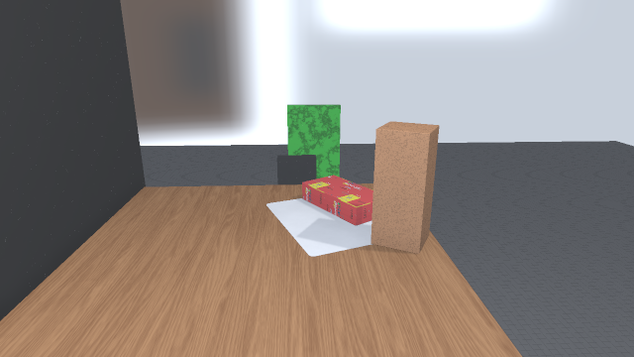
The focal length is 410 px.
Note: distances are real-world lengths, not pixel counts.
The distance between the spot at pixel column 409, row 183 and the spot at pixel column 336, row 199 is 257 millimetres.
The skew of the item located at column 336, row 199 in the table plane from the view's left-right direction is 53 degrees.
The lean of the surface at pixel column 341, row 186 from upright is 90 degrees.
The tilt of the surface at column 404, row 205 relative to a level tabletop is 90 degrees.
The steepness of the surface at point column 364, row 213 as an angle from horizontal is 90 degrees.
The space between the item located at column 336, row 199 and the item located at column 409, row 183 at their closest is 45 millimetres.
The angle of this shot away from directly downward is 72 degrees.
